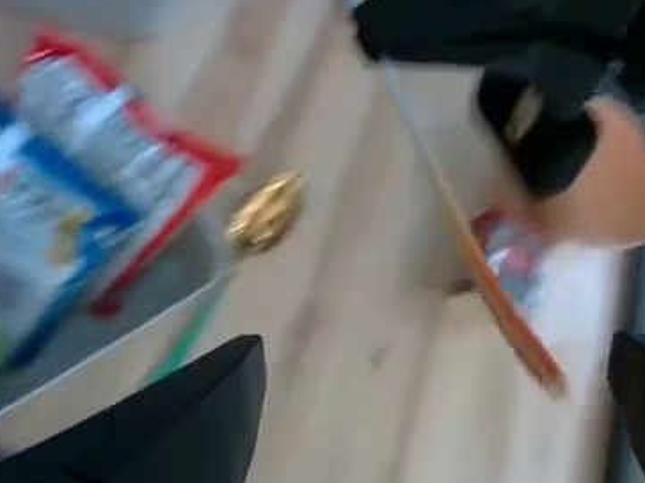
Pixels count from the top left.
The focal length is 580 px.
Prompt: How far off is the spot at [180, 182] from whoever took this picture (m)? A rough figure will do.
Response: 0.32 m

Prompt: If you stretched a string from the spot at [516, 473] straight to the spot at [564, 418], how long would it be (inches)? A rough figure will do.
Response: 3 in

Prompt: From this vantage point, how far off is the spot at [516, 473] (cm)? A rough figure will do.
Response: 50 cm

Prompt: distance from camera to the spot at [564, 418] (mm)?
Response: 533 mm

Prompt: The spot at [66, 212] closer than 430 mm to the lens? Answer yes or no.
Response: Yes

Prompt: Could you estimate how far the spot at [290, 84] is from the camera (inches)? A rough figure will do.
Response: 19 in

